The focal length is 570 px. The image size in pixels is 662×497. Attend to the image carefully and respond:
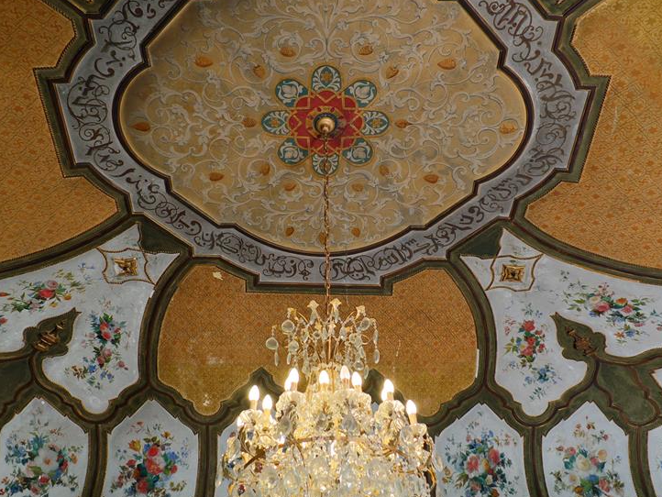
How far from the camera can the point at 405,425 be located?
13.1 feet

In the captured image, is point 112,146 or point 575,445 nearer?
point 112,146

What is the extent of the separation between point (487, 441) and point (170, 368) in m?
3.90

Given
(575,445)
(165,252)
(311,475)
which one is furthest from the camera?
(575,445)

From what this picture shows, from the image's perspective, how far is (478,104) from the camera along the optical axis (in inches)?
188

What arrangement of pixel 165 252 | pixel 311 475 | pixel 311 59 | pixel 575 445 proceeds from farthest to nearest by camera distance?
pixel 575 445
pixel 165 252
pixel 311 59
pixel 311 475

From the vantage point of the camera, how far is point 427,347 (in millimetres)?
6607

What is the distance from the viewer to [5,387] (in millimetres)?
6239

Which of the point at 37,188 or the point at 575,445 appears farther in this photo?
the point at 575,445

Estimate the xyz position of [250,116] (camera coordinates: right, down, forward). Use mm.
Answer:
(-681, -1115, 4881)

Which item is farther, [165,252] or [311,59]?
[165,252]

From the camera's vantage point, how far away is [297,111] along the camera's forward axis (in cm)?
487

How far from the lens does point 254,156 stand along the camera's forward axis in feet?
17.0

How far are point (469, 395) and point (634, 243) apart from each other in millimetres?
2605

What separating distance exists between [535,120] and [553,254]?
1540 mm

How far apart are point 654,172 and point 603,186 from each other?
39cm

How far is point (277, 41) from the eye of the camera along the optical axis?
14.5ft

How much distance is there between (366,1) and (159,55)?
5.27ft

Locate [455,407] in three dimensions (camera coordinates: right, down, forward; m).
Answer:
(1.50, 1.92, 6.89)

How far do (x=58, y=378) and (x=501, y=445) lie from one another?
5232 millimetres

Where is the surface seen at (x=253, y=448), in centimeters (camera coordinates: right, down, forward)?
(-55, 141, 401)

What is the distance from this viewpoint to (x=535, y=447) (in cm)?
691

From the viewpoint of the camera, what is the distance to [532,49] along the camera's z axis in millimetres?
4315
